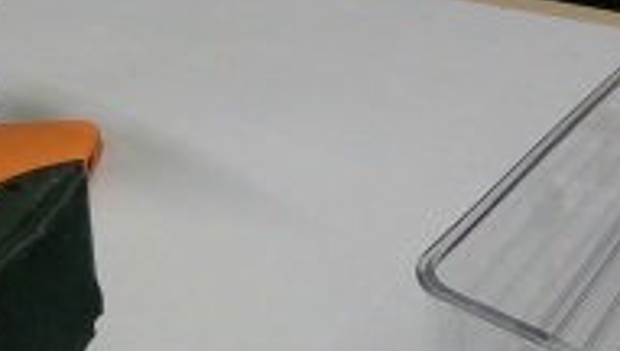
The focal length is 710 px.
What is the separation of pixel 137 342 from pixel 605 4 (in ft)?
6.580

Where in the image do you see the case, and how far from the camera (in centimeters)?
(8, 157), 32.3 centimeters

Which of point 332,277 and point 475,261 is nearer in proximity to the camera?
point 475,261

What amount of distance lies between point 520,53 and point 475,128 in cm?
10.6

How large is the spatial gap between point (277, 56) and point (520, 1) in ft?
0.813

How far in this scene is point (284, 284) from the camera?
258mm

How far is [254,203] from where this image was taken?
0.305 m

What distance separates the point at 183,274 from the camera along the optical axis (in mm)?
265

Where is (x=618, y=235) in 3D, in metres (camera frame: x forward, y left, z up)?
(0.272, -0.119, -0.023)

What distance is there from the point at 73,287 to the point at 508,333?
81mm

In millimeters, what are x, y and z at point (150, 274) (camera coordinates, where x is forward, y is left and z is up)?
(266, 60, -37)

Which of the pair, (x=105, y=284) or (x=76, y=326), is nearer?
(x=76, y=326)

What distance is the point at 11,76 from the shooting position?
1.426 feet

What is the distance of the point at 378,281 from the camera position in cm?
25.7

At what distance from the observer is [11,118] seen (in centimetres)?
38.5

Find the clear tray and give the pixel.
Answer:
(579, 121)

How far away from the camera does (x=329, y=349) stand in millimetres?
229

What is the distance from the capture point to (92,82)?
421mm

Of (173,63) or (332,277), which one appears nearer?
(332,277)
